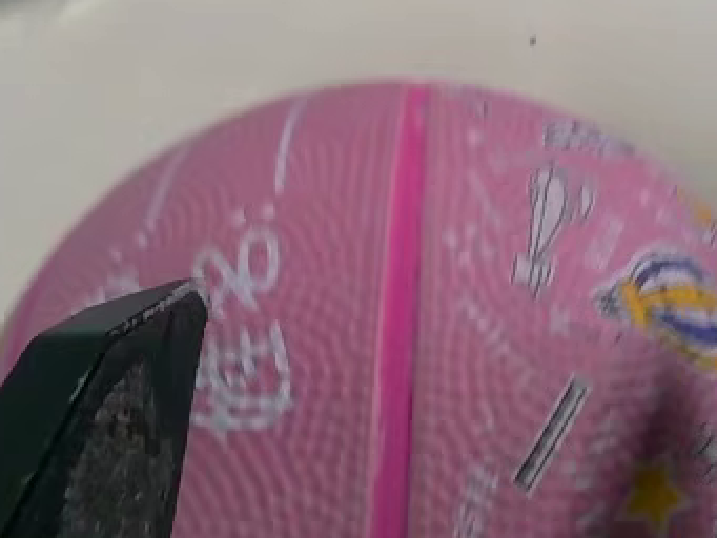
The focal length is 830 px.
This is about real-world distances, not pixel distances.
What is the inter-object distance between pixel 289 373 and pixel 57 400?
0.046m

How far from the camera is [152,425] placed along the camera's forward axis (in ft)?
0.275

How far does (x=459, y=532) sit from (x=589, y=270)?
4.1 cm

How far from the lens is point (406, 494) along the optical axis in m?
0.101

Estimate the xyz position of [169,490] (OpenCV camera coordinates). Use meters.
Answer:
(-0.019, 0.023, 0.089)

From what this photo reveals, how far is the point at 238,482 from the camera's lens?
10.6 cm

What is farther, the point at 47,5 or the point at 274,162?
the point at 47,5

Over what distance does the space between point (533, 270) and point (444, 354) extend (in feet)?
0.062

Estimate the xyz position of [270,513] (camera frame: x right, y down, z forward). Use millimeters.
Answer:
(-11, 30, 103)

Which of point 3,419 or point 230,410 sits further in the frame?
point 230,410

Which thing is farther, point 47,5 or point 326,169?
point 47,5

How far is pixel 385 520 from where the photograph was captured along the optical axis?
100 mm

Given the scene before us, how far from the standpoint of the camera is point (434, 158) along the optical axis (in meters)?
0.135

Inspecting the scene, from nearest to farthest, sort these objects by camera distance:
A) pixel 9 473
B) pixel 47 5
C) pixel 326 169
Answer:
pixel 9 473
pixel 326 169
pixel 47 5

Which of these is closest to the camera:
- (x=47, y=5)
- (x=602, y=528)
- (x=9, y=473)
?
(x=9, y=473)

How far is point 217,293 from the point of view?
4.84 inches

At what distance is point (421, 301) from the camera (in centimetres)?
11.5

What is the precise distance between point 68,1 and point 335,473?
1.738ft

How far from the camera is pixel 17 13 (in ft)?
1.771

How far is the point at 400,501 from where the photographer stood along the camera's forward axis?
10.1cm

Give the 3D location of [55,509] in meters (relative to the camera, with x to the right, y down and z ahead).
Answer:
(-0.023, 0.018, 0.064)

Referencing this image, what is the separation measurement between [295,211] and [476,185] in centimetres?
2.9

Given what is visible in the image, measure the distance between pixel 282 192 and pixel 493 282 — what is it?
0.127 ft
